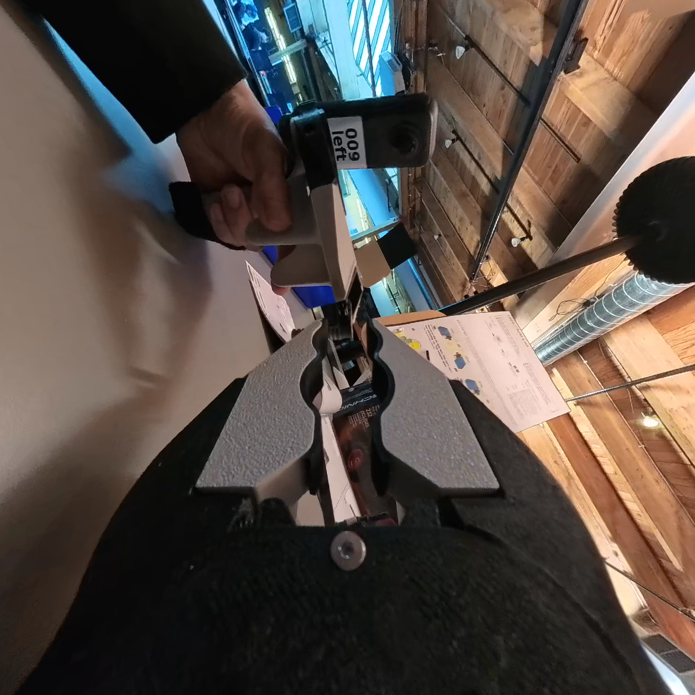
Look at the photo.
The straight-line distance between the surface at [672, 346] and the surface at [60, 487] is 4160 millimetres.
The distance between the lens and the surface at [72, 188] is 133 millimetres.
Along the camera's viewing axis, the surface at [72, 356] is 104 millimetres out.
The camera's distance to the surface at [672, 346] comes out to 2772 millimetres.
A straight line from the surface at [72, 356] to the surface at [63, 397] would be 16 millimetres long.
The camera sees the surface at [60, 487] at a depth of 86 millimetres.
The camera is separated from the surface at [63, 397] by 96 millimetres.
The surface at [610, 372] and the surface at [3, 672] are 4940 millimetres apart.
